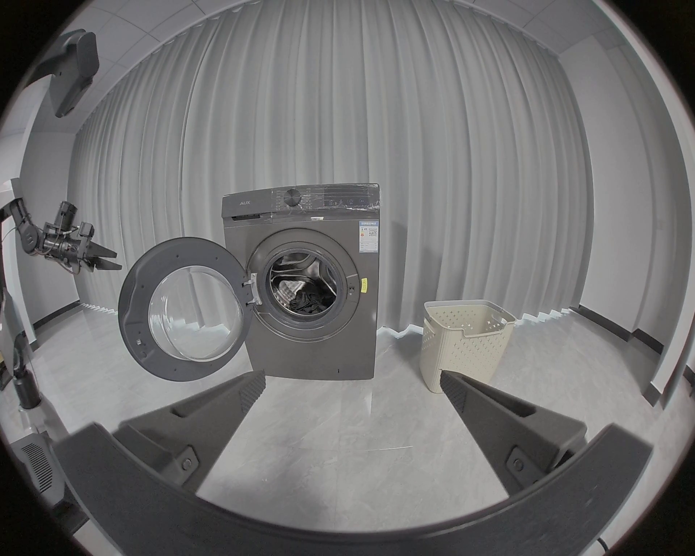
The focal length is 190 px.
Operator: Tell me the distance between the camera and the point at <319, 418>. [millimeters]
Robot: 624 millimeters
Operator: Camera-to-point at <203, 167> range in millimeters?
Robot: 905 millimeters
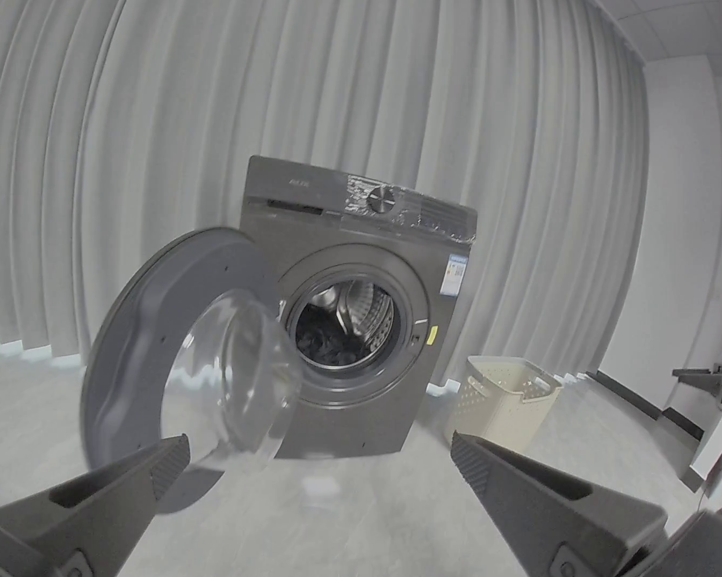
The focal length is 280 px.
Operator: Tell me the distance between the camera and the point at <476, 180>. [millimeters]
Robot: 1193 millimeters
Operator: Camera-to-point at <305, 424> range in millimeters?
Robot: 739 millimeters
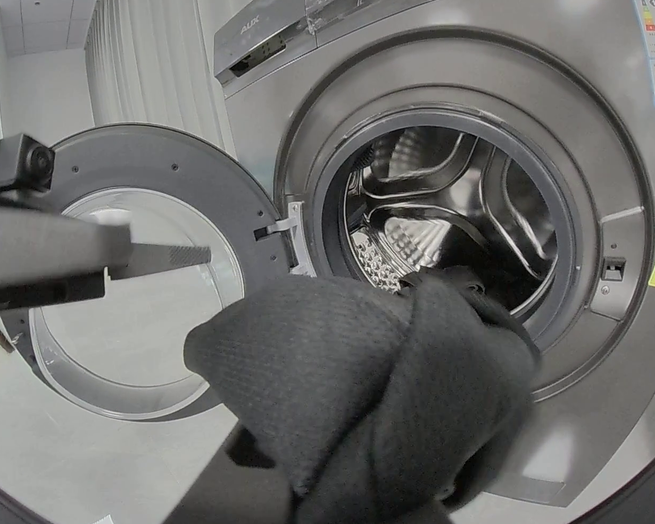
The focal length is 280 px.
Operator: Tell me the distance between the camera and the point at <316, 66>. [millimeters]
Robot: 267 millimeters
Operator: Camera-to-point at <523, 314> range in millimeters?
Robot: 312 millimeters
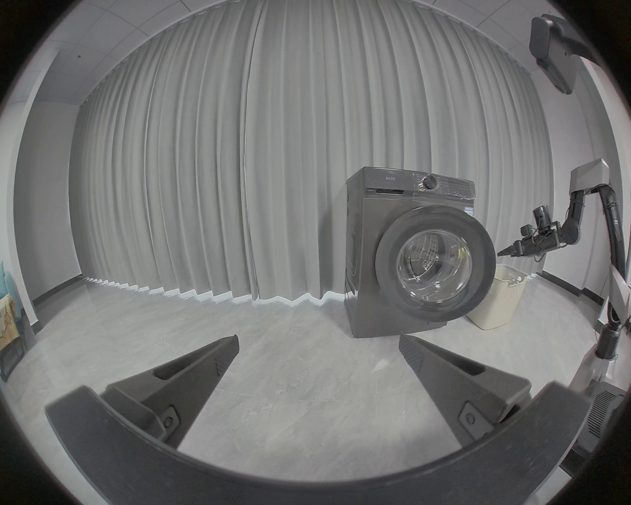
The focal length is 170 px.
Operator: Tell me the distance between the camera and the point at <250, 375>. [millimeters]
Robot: 632 millimeters
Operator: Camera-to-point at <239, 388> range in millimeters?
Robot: 565 millimeters
